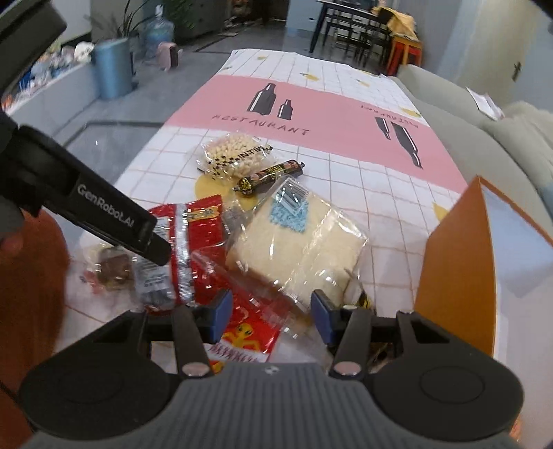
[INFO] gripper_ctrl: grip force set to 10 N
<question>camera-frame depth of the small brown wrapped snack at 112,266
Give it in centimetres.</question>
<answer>~18.9 centimetres</answer>
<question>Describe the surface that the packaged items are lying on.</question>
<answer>A white tiled-pattern tabletop with a pink band</answer>
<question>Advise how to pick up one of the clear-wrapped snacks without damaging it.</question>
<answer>Grip it gently, without crushing</answer>
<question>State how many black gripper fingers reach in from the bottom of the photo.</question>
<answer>Two</answer>
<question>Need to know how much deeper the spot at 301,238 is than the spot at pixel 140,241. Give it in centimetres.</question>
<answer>~9.9 centimetres</answer>
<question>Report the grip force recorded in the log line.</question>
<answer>10 N</answer>
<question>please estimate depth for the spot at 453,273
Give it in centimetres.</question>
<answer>~18.3 centimetres</answer>
